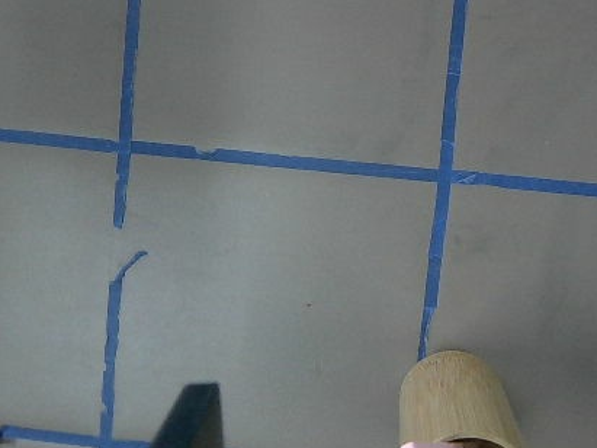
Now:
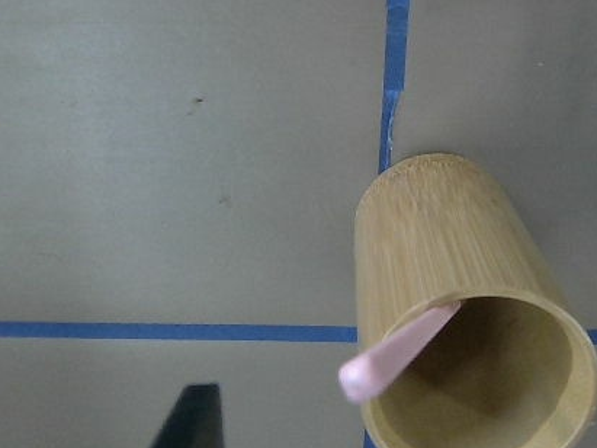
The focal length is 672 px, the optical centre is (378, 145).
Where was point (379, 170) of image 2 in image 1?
[418, 359]
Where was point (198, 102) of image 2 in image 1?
[308, 306]
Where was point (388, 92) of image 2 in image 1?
[426, 308]
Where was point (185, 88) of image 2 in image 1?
[301, 296]
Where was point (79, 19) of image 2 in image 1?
[244, 251]
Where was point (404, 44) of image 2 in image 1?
[438, 279]
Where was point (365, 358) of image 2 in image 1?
out of view
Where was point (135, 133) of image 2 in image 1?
[267, 322]
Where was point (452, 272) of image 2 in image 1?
[456, 425]
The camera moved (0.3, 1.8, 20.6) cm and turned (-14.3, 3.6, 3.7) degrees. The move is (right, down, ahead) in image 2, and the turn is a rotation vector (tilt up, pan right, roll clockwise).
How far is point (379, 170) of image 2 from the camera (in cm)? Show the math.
Match in image 1: (418, 359)
Lens distortion: small
Corrected for the turn = (418, 359) rotated by (14.3, -3.6, -3.7) degrees = (382, 183)
Parallax in y = 183 - 170 = 13 px
Pixels from centre = 183 - 145 = 38 px
Depth = (focal length · move down - pixels from centre · move ahead) / parallax = (672 · 1.8 - 38 · 20.6) / 13 = (1209.6 - 782.8) / 13 = 426.8 / 13 = 32.8 cm
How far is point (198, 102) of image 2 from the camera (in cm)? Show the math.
Match in image 1: (308, 306)
Lens distortion: small
Corrected for the turn = (308, 306) rotated by (14.3, -3.6, -3.7) degrees = (272, 141)
Parallax in x = 272 - 198 = 74 px
Pixels from centre = 272 - 378 = -106 px
Depth = (focal length · move right - pixels from centre · move ahead) / parallax = (672 · 0.3 - (-106) · 20.6) / 74 = (201.6 - (-2183.6)) / 74 = 2385.2 / 74 = 32.2 cm
